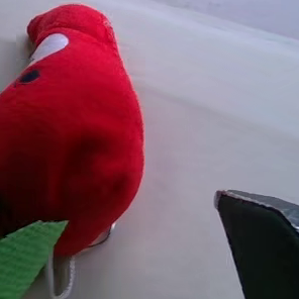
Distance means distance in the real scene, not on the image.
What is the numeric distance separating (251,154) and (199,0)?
0.303 feet

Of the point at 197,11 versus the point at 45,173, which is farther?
the point at 197,11

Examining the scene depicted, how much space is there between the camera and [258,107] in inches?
6.48

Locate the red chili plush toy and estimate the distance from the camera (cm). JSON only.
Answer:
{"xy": [61, 131], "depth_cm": 9.2}

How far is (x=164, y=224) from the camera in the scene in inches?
4.74

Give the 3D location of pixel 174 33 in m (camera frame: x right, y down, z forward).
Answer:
(0.010, -0.052, 0.183)

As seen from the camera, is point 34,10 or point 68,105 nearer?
point 68,105

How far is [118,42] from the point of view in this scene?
6.81 inches

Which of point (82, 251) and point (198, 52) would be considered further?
point (198, 52)

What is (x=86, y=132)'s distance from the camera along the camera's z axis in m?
0.099

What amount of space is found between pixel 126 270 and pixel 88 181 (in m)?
0.030

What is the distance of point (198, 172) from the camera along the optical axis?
13.7 cm

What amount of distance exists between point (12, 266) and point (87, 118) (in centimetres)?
4.1

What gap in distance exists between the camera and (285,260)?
3.09 inches

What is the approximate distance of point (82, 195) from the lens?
0.317 ft

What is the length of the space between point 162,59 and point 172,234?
82mm

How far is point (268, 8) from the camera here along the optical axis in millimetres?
207

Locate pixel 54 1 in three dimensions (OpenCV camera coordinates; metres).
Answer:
(-0.044, -0.069, 0.182)
